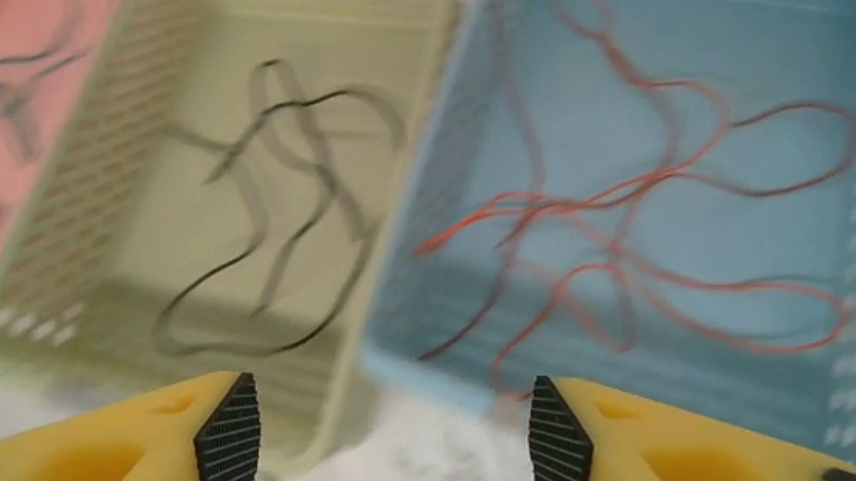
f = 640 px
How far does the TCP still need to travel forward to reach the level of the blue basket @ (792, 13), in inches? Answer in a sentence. The forward distance from the fingertips along the gripper's pointing direction to the blue basket @ (792, 13) is 12.1 in.
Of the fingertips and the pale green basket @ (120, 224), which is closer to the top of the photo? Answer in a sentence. The pale green basket @ (120, 224) is nearer the top of the photo than the fingertips.
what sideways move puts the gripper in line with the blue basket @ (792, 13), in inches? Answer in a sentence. For the fingers to line up with the blue basket @ (792, 13), the hand should shift 9.2 in right.
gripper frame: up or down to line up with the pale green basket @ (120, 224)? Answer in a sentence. For pointing at the pale green basket @ (120, 224), the required vertical shift in the gripper frame is down.
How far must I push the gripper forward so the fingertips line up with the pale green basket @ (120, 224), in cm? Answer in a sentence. The gripper's remaining advance to be level with the pale green basket @ (120, 224) is 28.5 cm.
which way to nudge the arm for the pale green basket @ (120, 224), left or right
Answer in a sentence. To grasp the pale green basket @ (120, 224), the jaws have to slide left.
